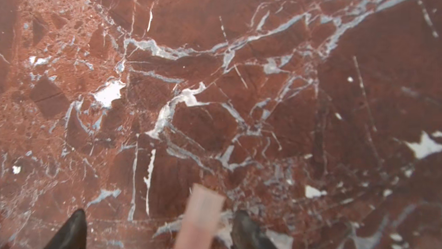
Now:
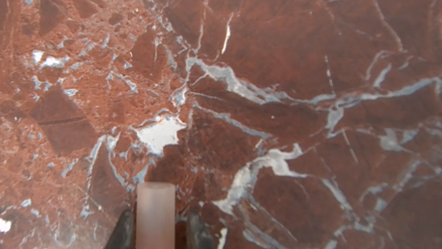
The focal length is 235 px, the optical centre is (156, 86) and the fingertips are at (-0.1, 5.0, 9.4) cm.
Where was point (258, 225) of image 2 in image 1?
[176, 143]
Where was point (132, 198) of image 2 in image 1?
[92, 139]
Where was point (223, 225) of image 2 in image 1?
[152, 147]
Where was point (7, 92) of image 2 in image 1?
[15, 86]
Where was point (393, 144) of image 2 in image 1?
[274, 69]
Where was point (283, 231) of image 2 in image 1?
[195, 144]
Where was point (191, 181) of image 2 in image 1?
[130, 121]
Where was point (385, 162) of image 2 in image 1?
[268, 82]
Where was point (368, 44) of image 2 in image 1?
[251, 1]
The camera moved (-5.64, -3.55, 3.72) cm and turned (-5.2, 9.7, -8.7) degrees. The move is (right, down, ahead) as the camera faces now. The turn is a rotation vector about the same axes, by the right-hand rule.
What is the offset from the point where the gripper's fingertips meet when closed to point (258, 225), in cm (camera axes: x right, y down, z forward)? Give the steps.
Same point in image 1: (176, 143)
Lens distortion: small
Without the rotation = (176, 143) rotated by (5.2, -9.7, 8.7) degrees = (129, 120)
Shift in x = 129 - 258 = -129 px
Pixels from centre = 129 - 156 = -27 px
Depth = (focal length · move right - pixels from centre · move ahead) / shift = (235 · (-5.64) - (-27) · 3.72) / (-129) = (-1325.4 - (-100.44)) / (-129) = -1224.96 / (-129) = 9.5 cm
Right of the camera ≈ 4.2 cm
Down from the camera ≈ 5.3 cm
Offset = (right, down, depth) - fingertips = (4.2, 5.3, 9.5) - (-0.1, 5.0, 9.4) = (4.3, 0.3, 0.1) cm
If I closed now, would that point be between the fingertips? maybe
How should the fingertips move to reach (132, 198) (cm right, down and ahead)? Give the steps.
Same point in image 1: (92, 139)
Lens distortion: small
Without the rotation = (92, 139) rotated by (5.2, -9.7, 8.7) degrees = (42, 106)
Shift in y = 106 - 198 = -92 px
Pixels from centre = 106 - 86 = 20 px
Depth = (focal length · move down - pixels from centre · move ahead) / shift = (235 · (-3.55) - 20 · 3.72) / (-92) = (-834.25 - 74.4) / (-92) = -908.65 / (-92) = 9.9 cm
Right of the camera ≈ -1.0 cm
Down from the camera ≈ 4.4 cm
Offset = (right, down, depth) - fingertips = (-1.0, 4.4, 9.9) - (-0.1, 5.0, 9.4) = (-0.9, -0.6, 0.5) cm
If I closed now, would that point be between the fingertips? maybe
